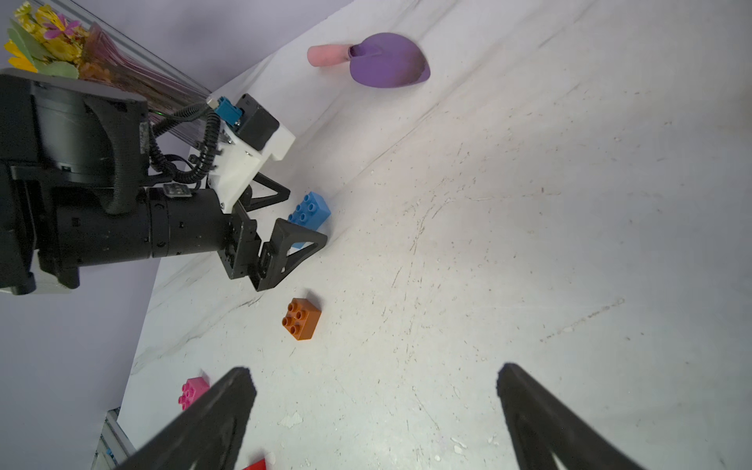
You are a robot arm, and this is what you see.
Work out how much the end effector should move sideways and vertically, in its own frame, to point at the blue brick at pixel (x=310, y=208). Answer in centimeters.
To line the gripper up with the blue brick at pixel (x=310, y=208) in its own frame, it should move 7.5 cm to the left and 3.2 cm down.

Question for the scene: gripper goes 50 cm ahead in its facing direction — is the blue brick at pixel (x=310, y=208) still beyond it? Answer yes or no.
No

